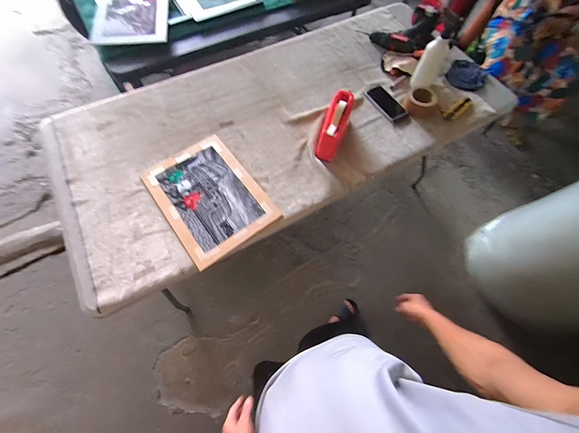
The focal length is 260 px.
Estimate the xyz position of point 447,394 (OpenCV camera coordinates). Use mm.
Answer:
(179, 202, 291)

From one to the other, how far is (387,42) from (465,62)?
32.1 cm

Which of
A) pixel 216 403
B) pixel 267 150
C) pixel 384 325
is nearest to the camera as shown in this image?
pixel 267 150

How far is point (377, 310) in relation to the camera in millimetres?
1413

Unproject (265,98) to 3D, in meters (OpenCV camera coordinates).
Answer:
(-0.087, -0.432, 0.933)

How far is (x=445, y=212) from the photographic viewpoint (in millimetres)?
1622

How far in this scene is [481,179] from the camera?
177.8 cm

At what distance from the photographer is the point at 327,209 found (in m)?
1.512

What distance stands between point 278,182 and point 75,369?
138.1 centimetres

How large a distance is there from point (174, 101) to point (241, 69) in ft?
0.953

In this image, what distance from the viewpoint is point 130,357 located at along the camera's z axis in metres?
1.235

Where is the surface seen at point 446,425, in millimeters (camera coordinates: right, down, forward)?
(149, 198, 243)

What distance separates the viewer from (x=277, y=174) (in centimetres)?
80.6

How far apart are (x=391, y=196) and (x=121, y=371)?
5.554 ft

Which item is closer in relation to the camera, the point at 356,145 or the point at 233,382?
the point at 356,145

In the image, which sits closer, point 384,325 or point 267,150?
point 267,150

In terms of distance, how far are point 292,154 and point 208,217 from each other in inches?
13.26

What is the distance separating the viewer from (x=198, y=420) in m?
1.170

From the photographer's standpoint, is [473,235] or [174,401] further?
[473,235]

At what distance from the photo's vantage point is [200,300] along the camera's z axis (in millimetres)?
1334

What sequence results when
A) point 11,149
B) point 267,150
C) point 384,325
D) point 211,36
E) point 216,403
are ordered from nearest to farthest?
point 267,150 → point 211,36 → point 216,403 → point 384,325 → point 11,149

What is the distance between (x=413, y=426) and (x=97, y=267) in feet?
2.473

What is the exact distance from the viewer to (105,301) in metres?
0.630
